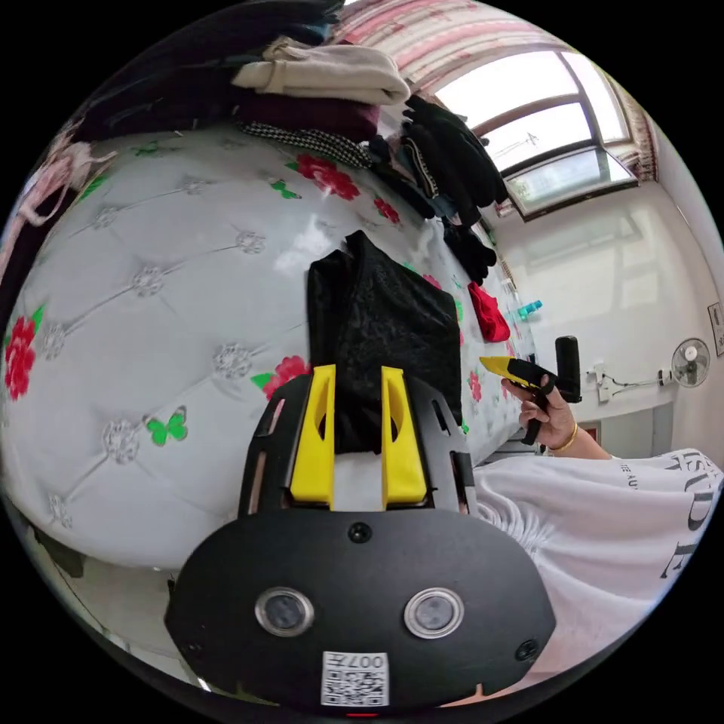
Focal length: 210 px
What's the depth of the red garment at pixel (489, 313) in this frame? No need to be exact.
around 59 cm
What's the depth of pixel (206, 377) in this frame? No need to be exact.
around 14 cm
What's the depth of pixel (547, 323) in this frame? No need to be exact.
around 137 cm
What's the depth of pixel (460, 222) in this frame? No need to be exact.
around 50 cm
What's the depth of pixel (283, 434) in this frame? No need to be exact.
around 8 cm
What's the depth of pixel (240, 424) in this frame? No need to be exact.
around 15 cm
